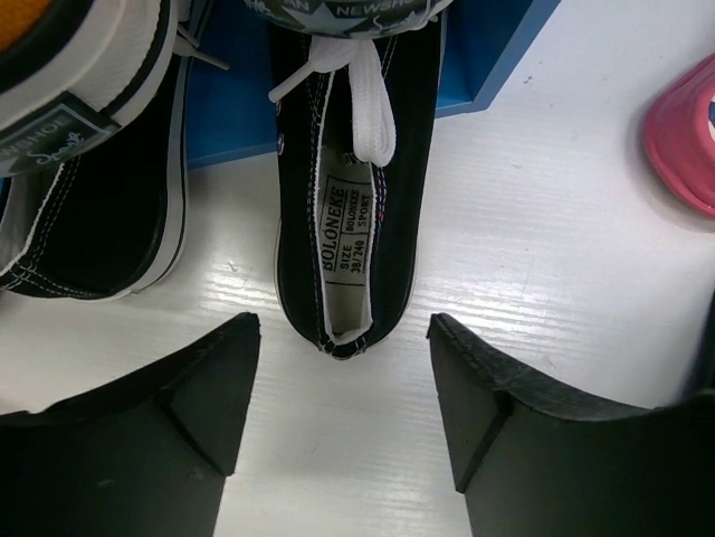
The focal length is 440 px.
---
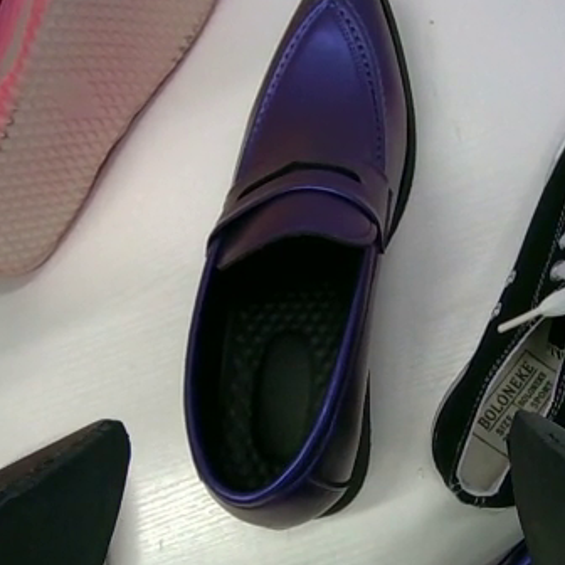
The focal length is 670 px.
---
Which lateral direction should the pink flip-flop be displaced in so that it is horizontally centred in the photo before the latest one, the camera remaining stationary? left
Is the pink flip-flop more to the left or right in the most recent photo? left
